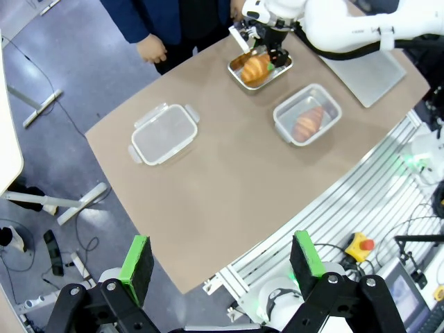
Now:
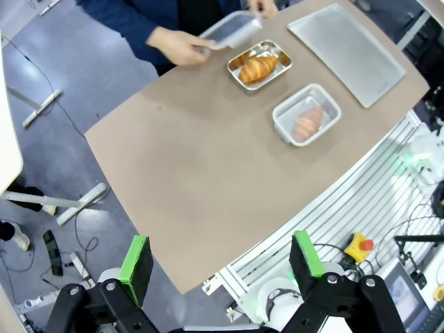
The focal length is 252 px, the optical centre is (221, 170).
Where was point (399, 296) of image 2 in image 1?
[399, 296]
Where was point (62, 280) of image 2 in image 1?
[63, 280]
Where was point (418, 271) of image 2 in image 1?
[419, 271]
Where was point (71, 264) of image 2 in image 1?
[72, 264]
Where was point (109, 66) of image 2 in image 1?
[110, 66]
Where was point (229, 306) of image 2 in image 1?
[230, 306]
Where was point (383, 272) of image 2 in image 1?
[384, 272]
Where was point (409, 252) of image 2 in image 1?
[410, 252]
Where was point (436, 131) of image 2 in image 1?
[436, 131]
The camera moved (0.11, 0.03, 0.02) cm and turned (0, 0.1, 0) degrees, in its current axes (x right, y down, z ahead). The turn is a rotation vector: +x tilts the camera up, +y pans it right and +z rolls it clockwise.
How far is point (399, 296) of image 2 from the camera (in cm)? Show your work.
Match in image 1: (399, 296)
Lens distortion: too large to triangulate
Depth ~ 67.0 cm
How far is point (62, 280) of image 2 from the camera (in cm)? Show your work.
Match in image 1: (63, 280)
Lens distortion: too large to triangulate
Depth ~ 153.0 cm
